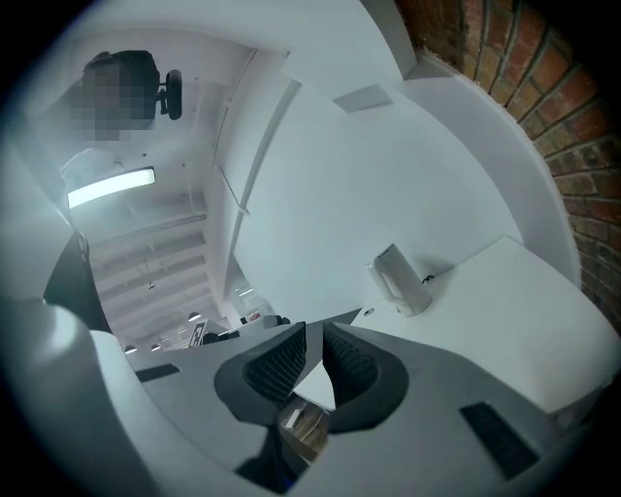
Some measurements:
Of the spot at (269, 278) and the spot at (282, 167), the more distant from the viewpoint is the spot at (269, 278).
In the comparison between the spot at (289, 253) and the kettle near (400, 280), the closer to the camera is the kettle near (400, 280).
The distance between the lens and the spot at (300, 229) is 1.01 m.
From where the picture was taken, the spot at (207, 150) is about 1.43 m away.
